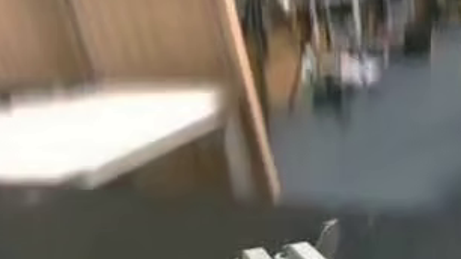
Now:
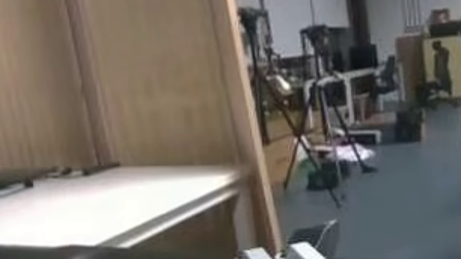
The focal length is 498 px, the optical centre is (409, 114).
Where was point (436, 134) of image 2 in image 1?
[446, 47]
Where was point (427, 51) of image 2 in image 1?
out of view
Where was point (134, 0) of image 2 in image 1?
out of view
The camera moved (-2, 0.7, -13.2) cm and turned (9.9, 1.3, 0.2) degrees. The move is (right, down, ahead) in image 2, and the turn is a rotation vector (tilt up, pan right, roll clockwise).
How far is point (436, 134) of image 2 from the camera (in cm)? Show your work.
Same point in image 1: (446, 47)
Lens distortion: small
Corrected for the turn = (446, 47) rotated by (-9.9, -1.3, -0.2) degrees = (434, 133)
Disparity in x = 434 - 436 = -2 px, too small to triangulate
Estimated depth ~ 559.6 cm
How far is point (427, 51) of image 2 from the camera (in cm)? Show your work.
Same point in image 1: out of view, so can't triangulate
Estimated depth ~ 688.6 cm
